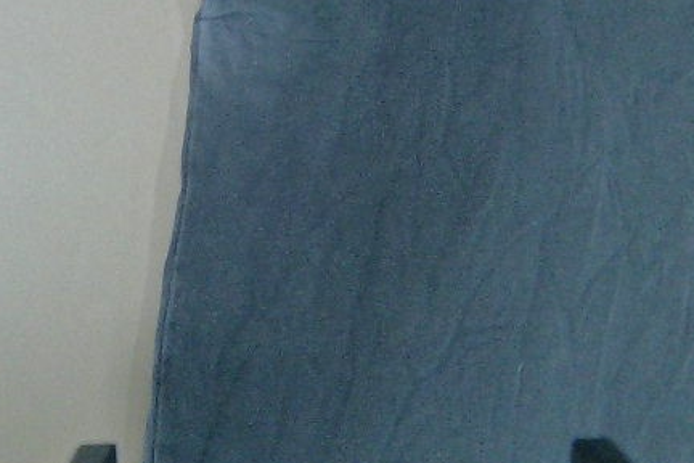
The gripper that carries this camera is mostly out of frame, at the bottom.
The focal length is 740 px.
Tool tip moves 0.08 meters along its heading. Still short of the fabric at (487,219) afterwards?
yes
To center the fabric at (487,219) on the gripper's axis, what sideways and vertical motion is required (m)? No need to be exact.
0.07 meters right, 0.03 meters up
